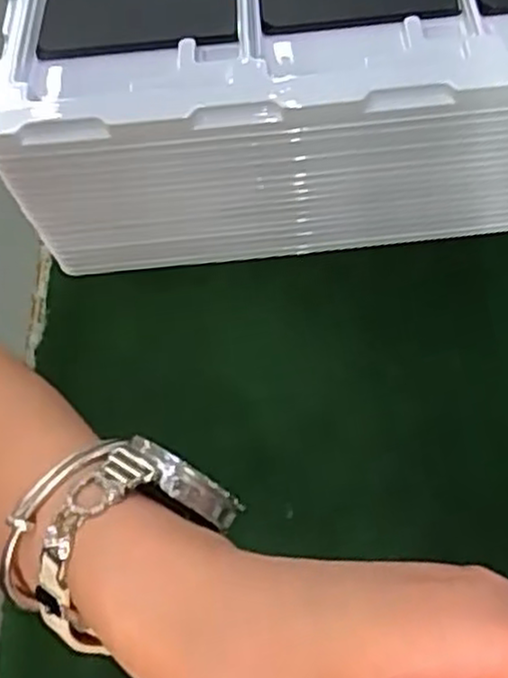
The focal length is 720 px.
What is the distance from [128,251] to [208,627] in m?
0.217

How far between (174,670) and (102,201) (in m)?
0.205

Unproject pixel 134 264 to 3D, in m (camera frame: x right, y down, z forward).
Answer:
(-0.060, -0.040, 0.376)

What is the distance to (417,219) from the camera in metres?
0.349

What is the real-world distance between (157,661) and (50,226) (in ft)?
0.702

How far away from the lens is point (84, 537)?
0.754 feet

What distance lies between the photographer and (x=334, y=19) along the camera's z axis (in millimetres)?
308

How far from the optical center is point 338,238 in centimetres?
36.1

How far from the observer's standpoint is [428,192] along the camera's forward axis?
1.083 feet

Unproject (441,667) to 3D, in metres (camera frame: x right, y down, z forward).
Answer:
(0.042, 0.072, 0.168)

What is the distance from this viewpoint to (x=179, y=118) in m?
0.283

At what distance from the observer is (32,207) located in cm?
33.5

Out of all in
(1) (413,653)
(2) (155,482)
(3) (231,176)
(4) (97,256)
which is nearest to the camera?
(1) (413,653)

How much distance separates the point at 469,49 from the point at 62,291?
232 millimetres

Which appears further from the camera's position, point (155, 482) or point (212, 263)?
point (212, 263)

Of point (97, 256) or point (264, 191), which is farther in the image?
point (97, 256)

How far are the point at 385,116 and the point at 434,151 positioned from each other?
3.4 cm

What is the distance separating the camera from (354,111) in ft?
0.918

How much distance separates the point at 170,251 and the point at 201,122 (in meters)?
0.096

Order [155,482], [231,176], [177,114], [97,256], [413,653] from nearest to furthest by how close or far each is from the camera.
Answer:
[413,653] → [155,482] → [177,114] → [231,176] → [97,256]

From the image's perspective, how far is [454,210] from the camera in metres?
0.343

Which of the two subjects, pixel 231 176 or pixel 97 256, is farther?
pixel 97 256

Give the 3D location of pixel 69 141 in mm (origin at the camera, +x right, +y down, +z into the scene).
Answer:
(-74, -80, 293)
